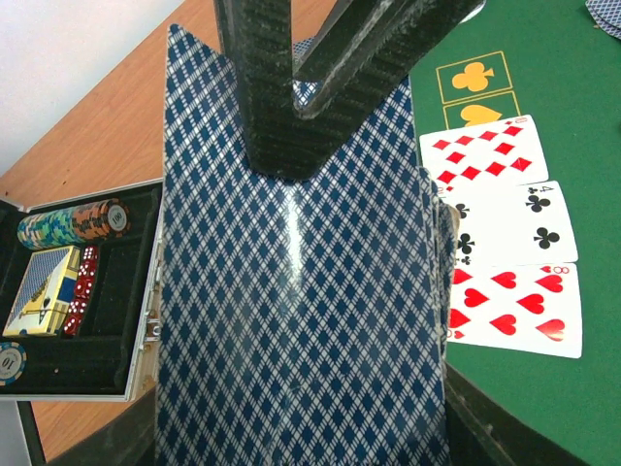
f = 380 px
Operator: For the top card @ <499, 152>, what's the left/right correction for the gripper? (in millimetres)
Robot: Estimate: 143 mm right.
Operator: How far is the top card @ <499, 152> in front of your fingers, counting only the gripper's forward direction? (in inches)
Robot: I'd say 8.6 in.
